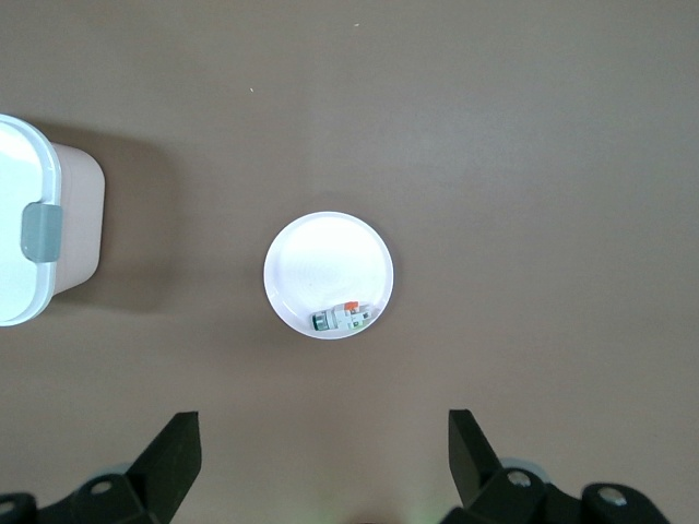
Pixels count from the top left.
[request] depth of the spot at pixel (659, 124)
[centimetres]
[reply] 58.1 centimetres.
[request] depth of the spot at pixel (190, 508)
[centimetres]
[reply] 68.1 centimetres.
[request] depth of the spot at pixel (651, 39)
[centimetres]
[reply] 56.6 centimetres.
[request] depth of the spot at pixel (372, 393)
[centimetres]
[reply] 64.6 centimetres.
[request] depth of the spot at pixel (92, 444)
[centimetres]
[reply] 66.7 centimetres.
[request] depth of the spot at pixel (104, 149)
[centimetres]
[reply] 59.9 centimetres.
